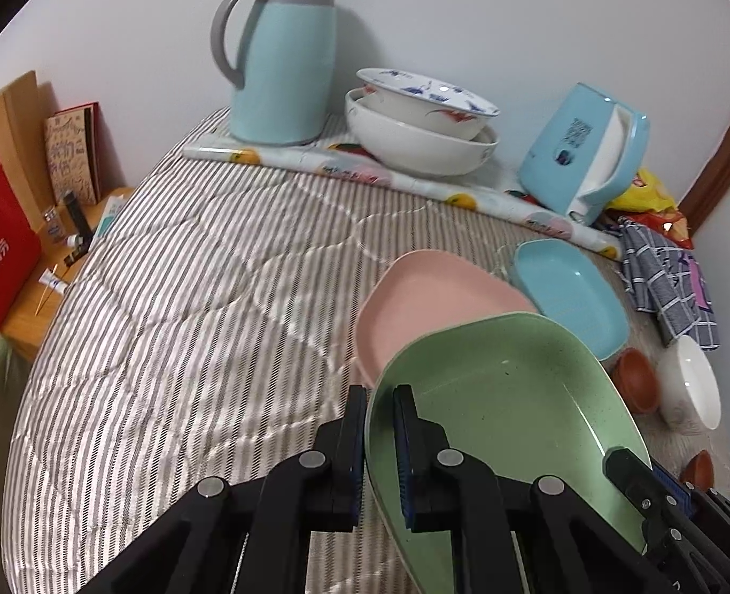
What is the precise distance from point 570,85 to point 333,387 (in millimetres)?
558

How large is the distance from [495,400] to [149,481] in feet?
0.675

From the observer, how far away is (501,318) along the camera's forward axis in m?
0.152

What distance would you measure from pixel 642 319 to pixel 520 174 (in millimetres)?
281

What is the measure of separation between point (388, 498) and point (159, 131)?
2.137 ft

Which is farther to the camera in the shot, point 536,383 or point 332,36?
point 332,36

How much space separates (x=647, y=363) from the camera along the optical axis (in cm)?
24.5

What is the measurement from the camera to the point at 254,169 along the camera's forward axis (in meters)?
0.335

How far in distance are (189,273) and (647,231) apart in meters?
0.580

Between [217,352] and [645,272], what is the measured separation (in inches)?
19.71

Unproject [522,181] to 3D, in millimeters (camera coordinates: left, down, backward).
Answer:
(-235, -176, -431)

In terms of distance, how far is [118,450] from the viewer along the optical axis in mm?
148

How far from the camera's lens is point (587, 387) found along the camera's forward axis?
14.5cm

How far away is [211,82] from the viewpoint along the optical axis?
405mm

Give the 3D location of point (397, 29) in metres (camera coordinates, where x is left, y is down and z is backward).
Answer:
(-0.041, -0.381, -0.351)

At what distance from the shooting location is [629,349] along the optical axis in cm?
24.6

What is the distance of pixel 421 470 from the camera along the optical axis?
0.074 meters

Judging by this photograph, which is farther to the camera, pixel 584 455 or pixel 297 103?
pixel 297 103

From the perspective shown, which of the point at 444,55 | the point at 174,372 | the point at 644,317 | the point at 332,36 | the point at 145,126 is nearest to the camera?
the point at 174,372

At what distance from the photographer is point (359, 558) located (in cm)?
14.4

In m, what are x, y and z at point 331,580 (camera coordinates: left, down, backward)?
(0.021, 0.158, -0.133)

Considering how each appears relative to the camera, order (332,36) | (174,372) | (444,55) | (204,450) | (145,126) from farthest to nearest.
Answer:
1. (145,126)
2. (444,55)
3. (332,36)
4. (174,372)
5. (204,450)

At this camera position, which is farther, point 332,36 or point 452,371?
point 332,36
